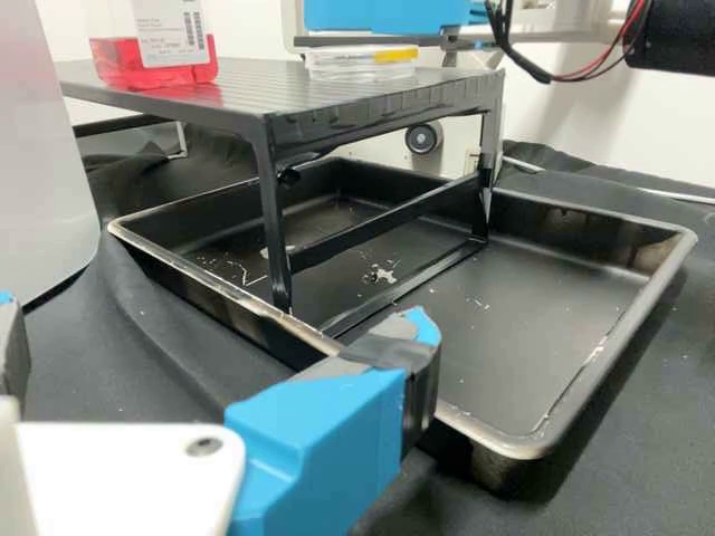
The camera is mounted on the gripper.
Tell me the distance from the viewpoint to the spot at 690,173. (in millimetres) 625 millimetres from the camera.
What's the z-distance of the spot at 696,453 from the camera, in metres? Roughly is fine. Somewhere near 0.25 metres.
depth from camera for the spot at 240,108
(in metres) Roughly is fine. Roughly 0.27 metres from the viewpoint.
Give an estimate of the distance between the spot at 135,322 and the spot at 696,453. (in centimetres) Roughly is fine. I'd say 32 centimetres.
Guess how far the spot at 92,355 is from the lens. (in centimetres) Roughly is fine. The camera is 33 centimetres from the spot at 92,355.
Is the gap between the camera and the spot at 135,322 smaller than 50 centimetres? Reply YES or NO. YES
